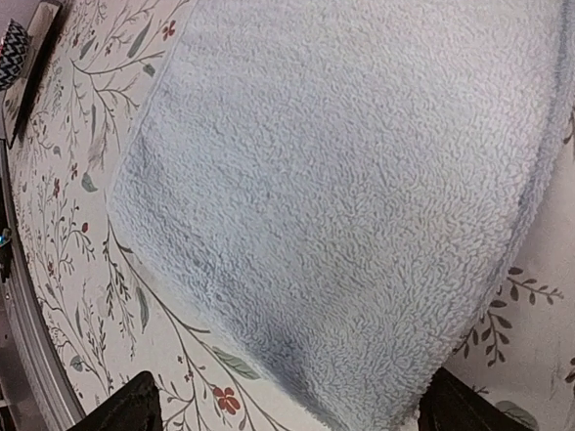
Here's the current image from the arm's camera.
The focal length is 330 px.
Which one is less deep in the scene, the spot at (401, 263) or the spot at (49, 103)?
spot at (401, 263)

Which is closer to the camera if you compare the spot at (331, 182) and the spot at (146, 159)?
spot at (331, 182)

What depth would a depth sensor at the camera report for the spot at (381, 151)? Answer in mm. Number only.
103

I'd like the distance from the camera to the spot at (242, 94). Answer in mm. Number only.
131

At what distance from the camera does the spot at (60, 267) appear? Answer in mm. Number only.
244

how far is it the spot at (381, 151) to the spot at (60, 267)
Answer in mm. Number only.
278

